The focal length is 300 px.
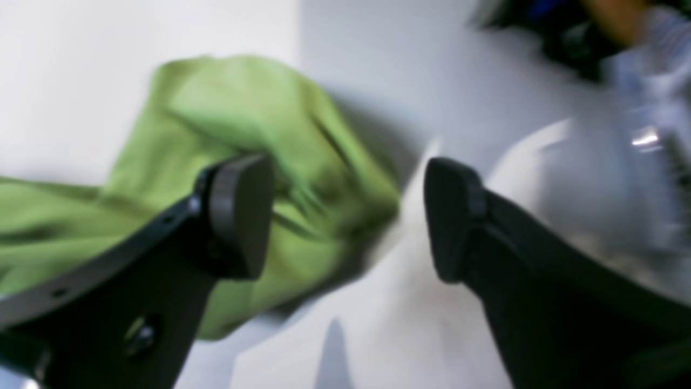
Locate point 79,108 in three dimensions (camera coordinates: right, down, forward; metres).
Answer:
(-0.215, -0.069, 0.236)

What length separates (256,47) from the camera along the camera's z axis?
0.264 m

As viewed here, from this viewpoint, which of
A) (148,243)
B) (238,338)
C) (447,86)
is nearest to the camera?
(148,243)

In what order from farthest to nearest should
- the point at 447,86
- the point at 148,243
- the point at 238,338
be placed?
the point at 447,86, the point at 238,338, the point at 148,243

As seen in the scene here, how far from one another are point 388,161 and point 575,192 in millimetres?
153

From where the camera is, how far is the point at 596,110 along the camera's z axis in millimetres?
264

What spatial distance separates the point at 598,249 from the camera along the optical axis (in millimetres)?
225

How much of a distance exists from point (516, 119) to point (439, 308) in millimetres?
175

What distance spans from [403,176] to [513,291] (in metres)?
0.173

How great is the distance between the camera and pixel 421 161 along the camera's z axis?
0.238m

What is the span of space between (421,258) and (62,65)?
0.335 metres

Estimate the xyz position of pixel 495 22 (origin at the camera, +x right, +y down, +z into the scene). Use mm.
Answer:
(147, -169, 290)

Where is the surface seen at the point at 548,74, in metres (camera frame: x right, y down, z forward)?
(0.189, -0.113, 0.275)

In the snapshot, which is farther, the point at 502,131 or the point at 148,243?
the point at 502,131

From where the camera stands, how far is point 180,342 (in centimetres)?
7.2

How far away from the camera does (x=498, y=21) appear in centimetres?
29.0

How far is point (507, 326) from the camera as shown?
67 mm

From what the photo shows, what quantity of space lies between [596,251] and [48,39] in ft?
1.602

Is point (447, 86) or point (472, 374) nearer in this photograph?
point (472, 374)

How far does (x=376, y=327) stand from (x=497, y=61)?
0.258m

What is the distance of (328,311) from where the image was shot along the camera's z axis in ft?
0.654

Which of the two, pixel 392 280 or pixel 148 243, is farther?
pixel 392 280

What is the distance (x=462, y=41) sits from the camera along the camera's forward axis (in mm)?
282
